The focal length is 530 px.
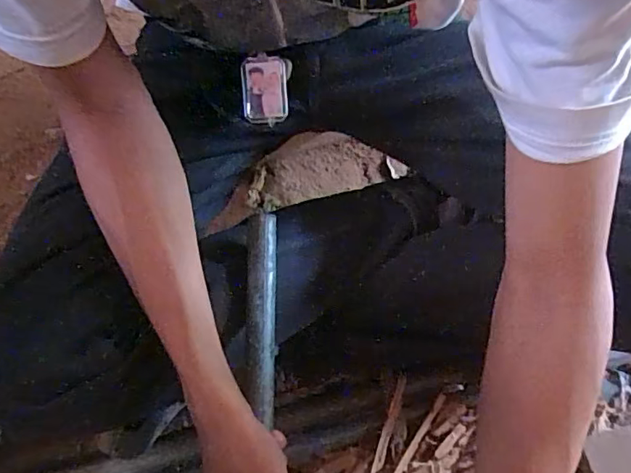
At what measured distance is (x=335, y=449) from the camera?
20.53 inches

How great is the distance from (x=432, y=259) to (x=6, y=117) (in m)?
0.584

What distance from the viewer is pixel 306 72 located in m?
0.482

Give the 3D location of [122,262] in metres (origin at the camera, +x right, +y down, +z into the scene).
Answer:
(-0.143, 0.019, 0.390)

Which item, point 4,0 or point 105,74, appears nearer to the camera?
point 4,0

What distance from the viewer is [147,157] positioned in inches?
15.59

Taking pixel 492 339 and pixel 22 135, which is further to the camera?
pixel 22 135

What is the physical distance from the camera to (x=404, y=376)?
54.2cm

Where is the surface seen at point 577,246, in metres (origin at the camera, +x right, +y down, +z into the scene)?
(0.146, 0.005, 0.293)

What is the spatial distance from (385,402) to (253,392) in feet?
0.574

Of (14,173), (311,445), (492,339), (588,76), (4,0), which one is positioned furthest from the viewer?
(14,173)

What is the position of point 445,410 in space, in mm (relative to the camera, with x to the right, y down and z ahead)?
(133, 179, 540)

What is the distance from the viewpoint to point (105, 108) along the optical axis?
1.239ft

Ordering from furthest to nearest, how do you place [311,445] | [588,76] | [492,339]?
[311,445], [492,339], [588,76]

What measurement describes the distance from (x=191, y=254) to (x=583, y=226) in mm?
268

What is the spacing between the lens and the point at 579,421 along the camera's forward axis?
31.2 cm

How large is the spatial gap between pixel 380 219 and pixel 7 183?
47.9 cm

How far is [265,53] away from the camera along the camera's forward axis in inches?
18.36

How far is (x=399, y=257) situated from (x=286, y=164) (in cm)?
23.7

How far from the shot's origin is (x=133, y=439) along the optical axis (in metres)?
0.468

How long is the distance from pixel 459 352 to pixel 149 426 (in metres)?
0.311

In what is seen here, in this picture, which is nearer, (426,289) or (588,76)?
(588,76)

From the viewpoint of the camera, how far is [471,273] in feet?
1.782
